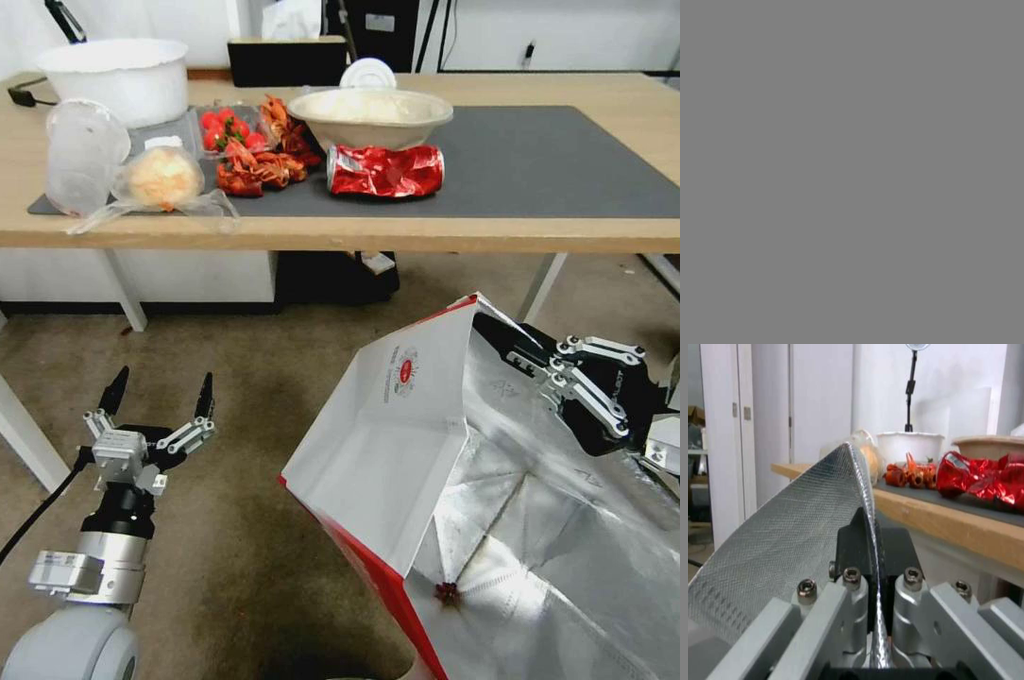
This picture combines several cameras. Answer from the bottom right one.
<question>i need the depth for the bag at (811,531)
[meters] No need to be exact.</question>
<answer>Approximately 0.17 meters.</answer>
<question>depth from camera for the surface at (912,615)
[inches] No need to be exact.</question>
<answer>Approximately 4 inches.</answer>
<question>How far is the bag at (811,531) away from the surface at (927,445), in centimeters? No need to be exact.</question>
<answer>Approximately 60 centimeters.</answer>
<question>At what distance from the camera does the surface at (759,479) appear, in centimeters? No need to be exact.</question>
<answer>Approximately 115 centimeters.</answer>
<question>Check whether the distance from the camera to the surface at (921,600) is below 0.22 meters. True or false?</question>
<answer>True.</answer>
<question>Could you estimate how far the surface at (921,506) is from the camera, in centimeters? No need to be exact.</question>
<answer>Approximately 28 centimeters.</answer>
